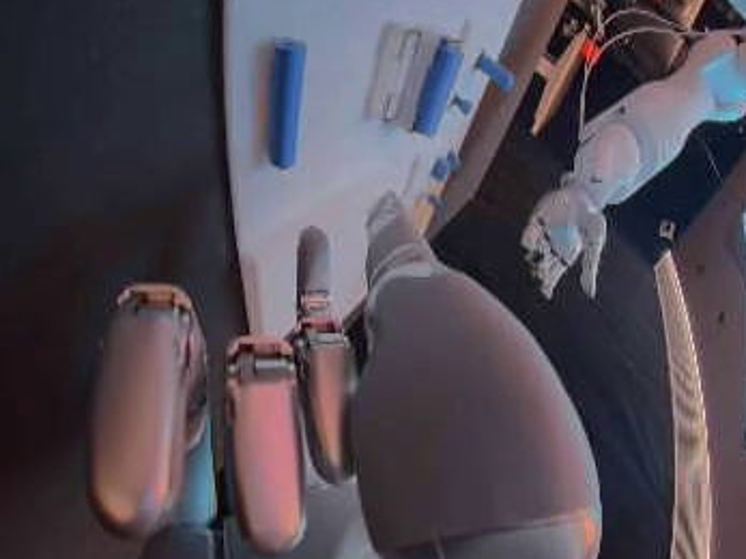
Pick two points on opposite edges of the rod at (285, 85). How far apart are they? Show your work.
Real size ~ 5.0 cm
Endpoints: (280, 168), (289, 40)
Apparent size = sqrt((289 - 280)**2 + (168 - 40)**2) = 128 px
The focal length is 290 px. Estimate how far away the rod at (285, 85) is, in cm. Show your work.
Distance from the camera = focal length * real size / apparent size = 290 * 5.0 / 128 = 11.3 cm
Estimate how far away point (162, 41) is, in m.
0.068
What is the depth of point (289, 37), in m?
0.106
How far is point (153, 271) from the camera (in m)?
0.119
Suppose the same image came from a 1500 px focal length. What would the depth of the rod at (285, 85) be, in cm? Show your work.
Distance from the camera = focal length * real size / apparent size = 1500 * 5.0 / 128 = 58.6 cm
